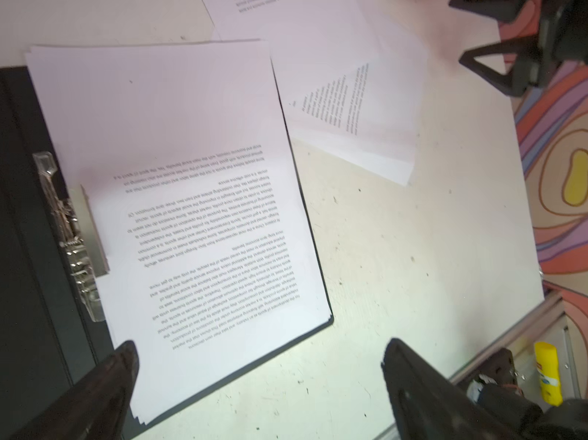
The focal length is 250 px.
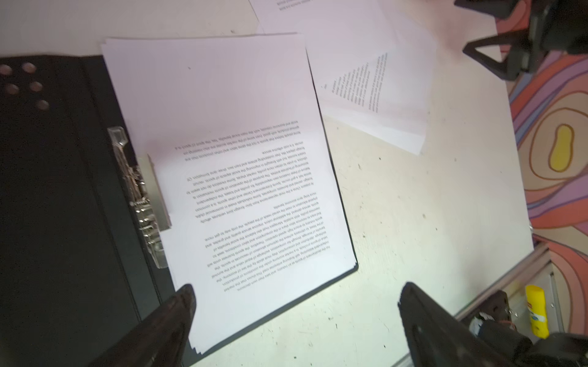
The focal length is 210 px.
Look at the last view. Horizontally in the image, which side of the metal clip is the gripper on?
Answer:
right
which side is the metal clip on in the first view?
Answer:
left
